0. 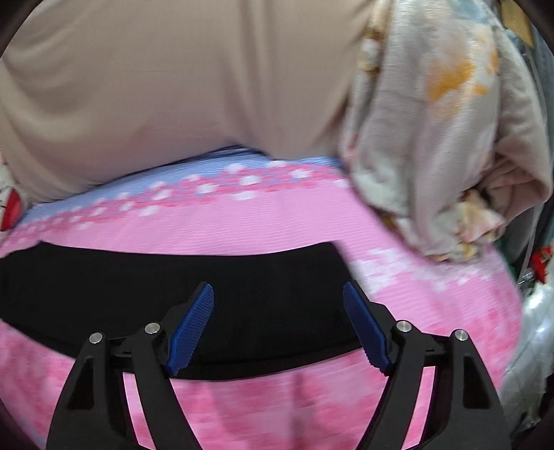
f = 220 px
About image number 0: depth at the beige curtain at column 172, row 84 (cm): 33
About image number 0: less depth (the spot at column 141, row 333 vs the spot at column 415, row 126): spot at column 141, row 333
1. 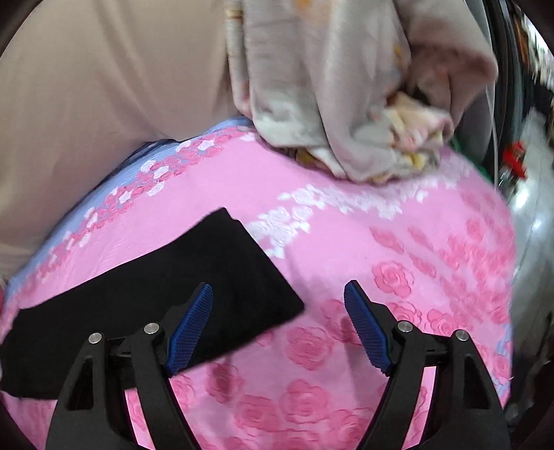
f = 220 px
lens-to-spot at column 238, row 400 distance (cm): 11
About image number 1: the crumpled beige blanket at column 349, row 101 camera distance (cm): 23
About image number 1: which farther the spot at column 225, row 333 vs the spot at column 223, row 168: spot at column 223, row 168
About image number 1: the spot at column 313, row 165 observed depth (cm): 31
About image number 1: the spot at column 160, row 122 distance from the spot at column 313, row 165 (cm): 33
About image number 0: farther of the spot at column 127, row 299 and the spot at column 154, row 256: spot at column 154, row 256
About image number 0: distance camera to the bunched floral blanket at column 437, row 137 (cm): 23
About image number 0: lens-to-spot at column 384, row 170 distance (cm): 33
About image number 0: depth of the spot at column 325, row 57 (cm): 33
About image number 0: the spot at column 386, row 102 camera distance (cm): 27
